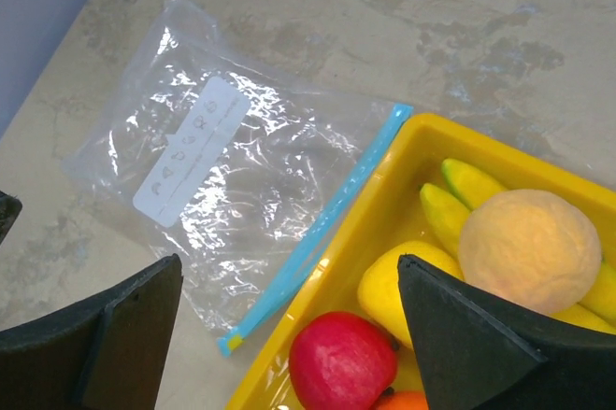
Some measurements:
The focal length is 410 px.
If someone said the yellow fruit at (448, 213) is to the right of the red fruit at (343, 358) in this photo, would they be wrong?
no

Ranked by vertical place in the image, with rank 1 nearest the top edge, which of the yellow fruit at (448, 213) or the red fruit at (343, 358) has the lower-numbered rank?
the yellow fruit

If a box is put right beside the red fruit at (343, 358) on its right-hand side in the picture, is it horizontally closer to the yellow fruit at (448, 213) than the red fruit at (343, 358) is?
yes

